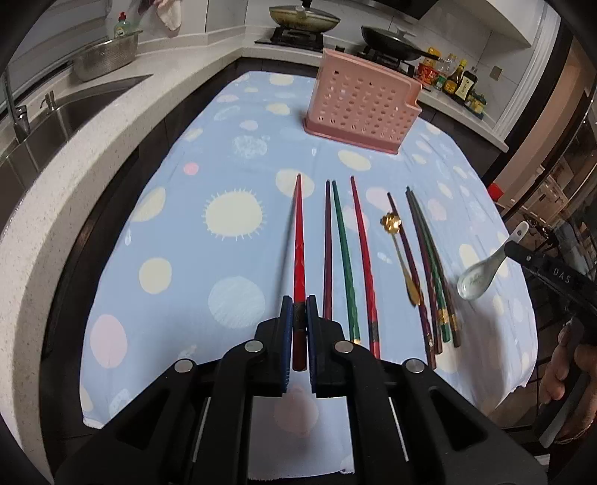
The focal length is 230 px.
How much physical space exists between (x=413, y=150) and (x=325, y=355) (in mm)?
481

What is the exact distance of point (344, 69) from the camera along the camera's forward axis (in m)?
0.255

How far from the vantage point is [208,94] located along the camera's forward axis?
17.17 inches

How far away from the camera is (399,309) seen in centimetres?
21.2

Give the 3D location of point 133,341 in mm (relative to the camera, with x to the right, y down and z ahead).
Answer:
(-139, 84, 142)

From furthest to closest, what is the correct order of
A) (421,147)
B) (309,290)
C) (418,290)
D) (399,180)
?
(421,147)
(399,180)
(418,290)
(309,290)

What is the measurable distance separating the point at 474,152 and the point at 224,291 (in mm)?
1249

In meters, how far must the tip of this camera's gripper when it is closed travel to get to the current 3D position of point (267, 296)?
0.071

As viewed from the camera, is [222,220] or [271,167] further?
[271,167]

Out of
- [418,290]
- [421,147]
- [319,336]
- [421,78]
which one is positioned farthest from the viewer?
[421,78]

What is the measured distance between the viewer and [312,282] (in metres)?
0.211

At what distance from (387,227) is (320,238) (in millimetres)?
89

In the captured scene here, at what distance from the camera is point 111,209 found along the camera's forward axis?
0.209 m

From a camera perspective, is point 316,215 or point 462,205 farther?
point 462,205

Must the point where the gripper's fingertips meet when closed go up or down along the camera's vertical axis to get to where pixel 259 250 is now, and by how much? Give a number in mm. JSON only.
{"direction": "up", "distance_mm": 27}

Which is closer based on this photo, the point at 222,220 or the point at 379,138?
the point at 222,220

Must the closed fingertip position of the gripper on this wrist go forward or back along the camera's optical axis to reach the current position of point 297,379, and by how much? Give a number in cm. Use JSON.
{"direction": "forward", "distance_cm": 2.8}

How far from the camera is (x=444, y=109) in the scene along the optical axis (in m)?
0.687

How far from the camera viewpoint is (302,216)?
0.782ft

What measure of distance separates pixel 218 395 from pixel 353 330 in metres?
0.161

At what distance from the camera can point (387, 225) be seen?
0.265 meters

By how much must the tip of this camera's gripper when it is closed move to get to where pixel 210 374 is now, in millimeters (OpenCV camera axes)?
(-29, 9, -67)

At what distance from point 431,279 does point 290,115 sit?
354 millimetres

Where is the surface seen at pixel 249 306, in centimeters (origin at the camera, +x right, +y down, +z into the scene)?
(-4.2, 5.5, 18.5)

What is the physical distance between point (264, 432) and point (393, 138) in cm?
44.9

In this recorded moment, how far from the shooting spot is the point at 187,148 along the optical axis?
0.273 metres

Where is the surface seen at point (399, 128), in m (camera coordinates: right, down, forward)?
(0.174, -0.199, 0.339)
